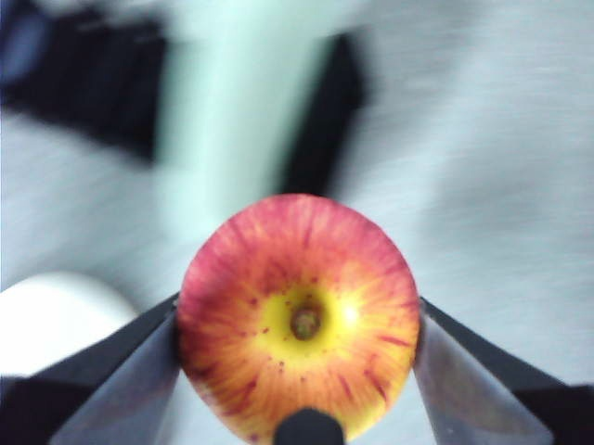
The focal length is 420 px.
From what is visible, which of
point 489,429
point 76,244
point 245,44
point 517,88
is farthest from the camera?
point 76,244

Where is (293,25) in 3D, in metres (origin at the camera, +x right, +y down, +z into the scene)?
(-0.004, -0.073, 0.156)

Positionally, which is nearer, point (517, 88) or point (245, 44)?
point (245, 44)

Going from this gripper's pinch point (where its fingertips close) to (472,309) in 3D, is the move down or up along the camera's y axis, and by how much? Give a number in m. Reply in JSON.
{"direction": "down", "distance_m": 0.031}

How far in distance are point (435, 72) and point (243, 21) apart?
218mm

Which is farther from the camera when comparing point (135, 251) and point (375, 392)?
point (135, 251)

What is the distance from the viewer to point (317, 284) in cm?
11.1

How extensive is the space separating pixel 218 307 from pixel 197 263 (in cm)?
1.4

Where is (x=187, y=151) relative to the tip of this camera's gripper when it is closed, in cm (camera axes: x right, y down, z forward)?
(-4.3, -5.1, 1.9)

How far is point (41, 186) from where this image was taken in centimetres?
39.4

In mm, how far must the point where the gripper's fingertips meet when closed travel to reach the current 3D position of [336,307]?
24

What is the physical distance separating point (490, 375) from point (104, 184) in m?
0.36

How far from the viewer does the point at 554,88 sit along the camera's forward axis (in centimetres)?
28.9

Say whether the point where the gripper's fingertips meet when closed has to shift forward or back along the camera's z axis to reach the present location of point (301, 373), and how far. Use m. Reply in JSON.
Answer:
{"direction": "back", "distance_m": 0.026}

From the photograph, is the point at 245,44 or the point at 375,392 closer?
the point at 375,392

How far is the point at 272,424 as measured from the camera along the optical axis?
10.7cm

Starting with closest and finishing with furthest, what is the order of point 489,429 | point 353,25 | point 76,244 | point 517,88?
point 489,429 → point 517,88 → point 353,25 → point 76,244

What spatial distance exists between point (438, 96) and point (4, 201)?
0.41m

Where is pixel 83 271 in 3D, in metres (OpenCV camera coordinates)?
(-0.189, 0.043, 0.360)

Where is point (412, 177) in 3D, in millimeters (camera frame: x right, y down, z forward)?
(78, -32, 302)

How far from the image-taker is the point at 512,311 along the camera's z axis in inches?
10.49

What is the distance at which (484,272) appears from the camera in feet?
0.91

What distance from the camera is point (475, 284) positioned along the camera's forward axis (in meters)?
0.28

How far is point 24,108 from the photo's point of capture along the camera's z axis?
0.39 metres

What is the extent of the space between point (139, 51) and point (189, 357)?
262 millimetres

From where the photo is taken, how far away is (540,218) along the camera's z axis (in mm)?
274

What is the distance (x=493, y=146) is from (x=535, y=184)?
0.126 feet
